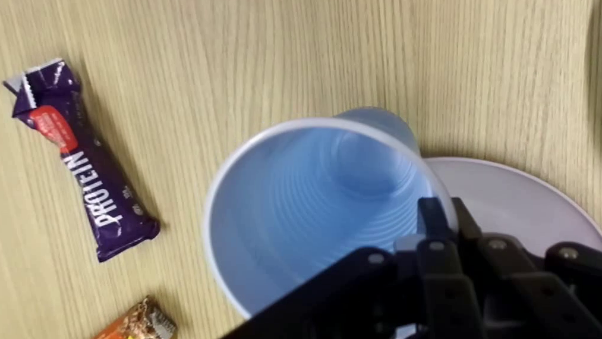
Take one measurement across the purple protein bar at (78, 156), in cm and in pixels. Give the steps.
Actual size: about 14.4 cm
Edge pixels: (28, 69), (130, 247)
Size in pixels = sqrt((130 - 28)^2 + (247 - 69)^2) = 205 px
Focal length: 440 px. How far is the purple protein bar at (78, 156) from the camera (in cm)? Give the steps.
Distance = focal length * actual size / size in pixels = 440 * 14.4 / 205 = 30.9 cm
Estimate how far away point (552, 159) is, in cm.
30.4
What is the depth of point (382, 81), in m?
0.303
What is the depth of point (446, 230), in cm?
13.9
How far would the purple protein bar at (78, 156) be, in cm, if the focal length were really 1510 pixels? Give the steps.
Distance = focal length * actual size / size in pixels = 1510 * 14.4 / 205 = 106.1 cm
